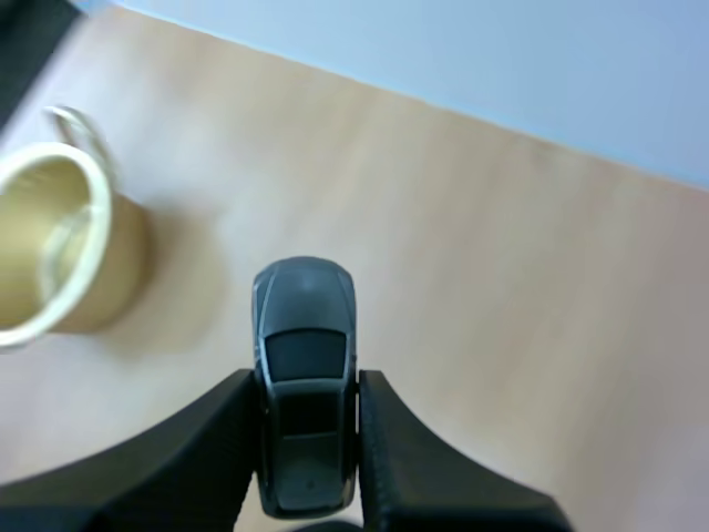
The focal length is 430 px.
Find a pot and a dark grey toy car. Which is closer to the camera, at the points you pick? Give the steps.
Pot: pixel (50, 237), depth ≈ 40.7 cm
Dark grey toy car: pixel (305, 377), depth ≈ 10.4 cm
Compare the depths: 10.4 < 40.7
Answer: dark grey toy car
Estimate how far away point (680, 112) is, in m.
0.248
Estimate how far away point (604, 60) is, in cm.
27.3
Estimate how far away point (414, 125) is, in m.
0.323
